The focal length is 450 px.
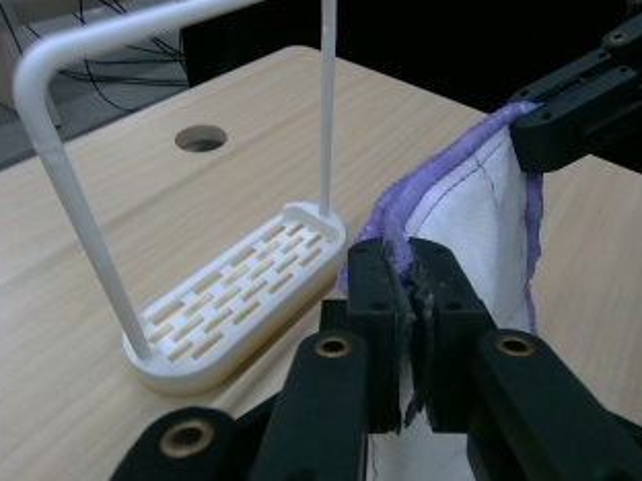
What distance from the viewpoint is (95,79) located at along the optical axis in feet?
5.917

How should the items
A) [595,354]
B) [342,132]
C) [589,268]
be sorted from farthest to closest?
1. [342,132]
2. [589,268]
3. [595,354]

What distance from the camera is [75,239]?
1.142 ft

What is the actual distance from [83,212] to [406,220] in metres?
0.124

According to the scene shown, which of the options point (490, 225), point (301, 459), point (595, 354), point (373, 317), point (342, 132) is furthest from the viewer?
point (342, 132)

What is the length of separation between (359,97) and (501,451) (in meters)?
0.502

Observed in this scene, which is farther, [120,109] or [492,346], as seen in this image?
[120,109]

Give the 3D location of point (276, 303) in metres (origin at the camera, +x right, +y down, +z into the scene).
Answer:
(-0.027, 0.039, 0.281)

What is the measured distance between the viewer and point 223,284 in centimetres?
30.7

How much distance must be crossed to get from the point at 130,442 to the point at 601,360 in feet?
0.963

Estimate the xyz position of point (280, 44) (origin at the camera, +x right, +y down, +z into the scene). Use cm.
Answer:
(-12.1, -61.1, 140.4)

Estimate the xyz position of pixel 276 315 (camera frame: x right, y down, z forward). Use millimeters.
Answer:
(-27, 47, 284)

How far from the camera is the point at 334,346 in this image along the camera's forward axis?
0.232 feet

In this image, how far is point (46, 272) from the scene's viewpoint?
0.324 m

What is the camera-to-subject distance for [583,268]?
1.123ft

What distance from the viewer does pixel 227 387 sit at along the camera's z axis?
0.876 ft

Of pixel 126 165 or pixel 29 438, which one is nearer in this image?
pixel 29 438

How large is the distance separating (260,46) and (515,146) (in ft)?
4.594

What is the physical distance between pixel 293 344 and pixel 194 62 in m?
1.338

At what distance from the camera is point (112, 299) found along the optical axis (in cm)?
21.0

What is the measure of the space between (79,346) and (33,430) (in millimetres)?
51

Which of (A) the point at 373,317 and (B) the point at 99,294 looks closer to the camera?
(A) the point at 373,317

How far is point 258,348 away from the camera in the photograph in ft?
0.932
